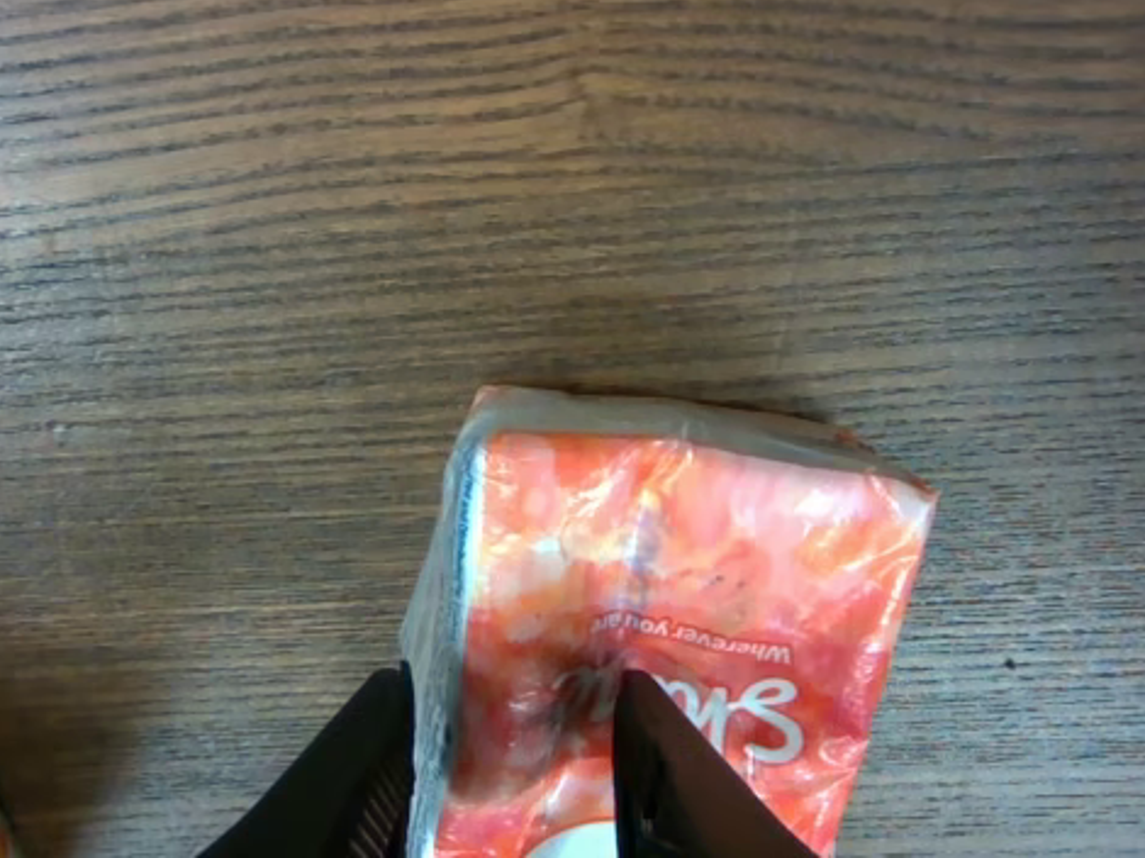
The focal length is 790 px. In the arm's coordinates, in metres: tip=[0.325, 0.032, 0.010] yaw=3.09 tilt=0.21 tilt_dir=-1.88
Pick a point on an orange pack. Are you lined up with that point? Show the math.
Orange pack: pixel (680, 539)
Where the gripper would land: (512, 707)
Offset right in the image ~ 0.019 m
Offset up in the image ~ 0.022 m
Image right, in the arm's axes = (cos(yaw), sin(yaw)) = (cos(3.09), sin(3.09)) = (-0.999, 0.052)
Image up, in the arm's axes = (-sin(yaw), cos(yaw)) = (-0.052, -0.999)
Move = offset right * image right + offset up * image up = 0.019 * (-0.999, 0.052) + 0.022 * (-0.052, -0.999) = (-0.020, -0.021) m
Goal = tip + move = (0.325, 0.032) + (-0.020, -0.021) = (0.305, 0.011) m
Length of the move = sqrt((-0.020)**2 + (-0.021)**2) = 0.029 m
Lined up (within 0.02 m)? 0.029 >= 0.02, so no
